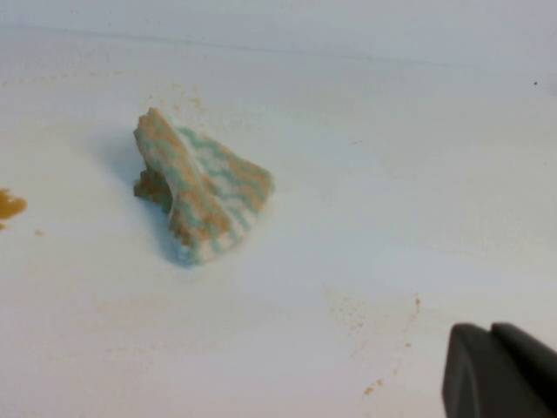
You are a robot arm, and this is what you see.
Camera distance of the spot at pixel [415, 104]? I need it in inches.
17.3 inches
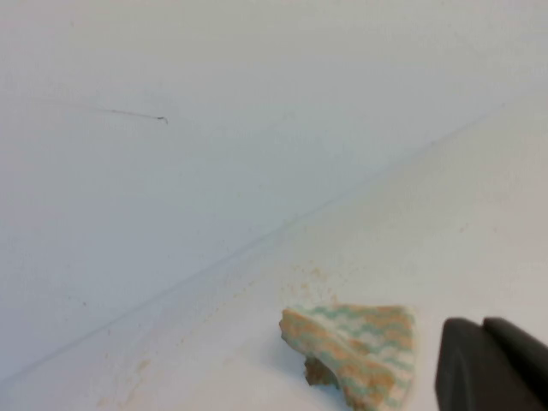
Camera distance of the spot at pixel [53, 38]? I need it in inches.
19.7 inches
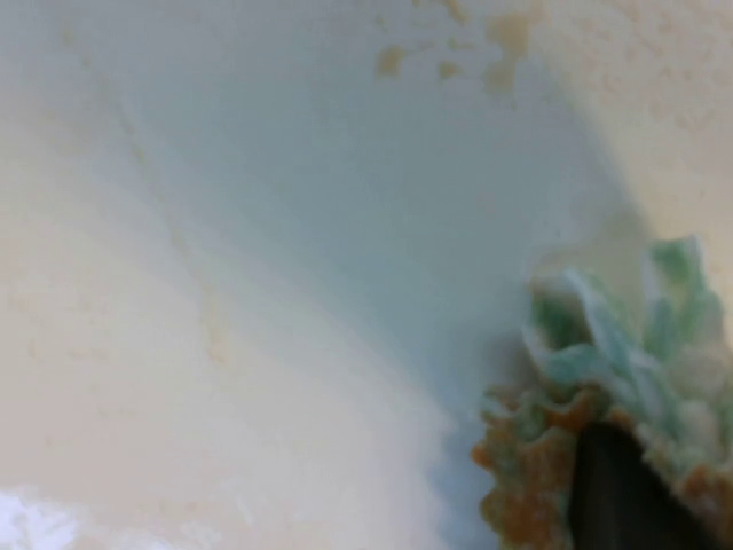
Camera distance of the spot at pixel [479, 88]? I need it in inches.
5.0 inches
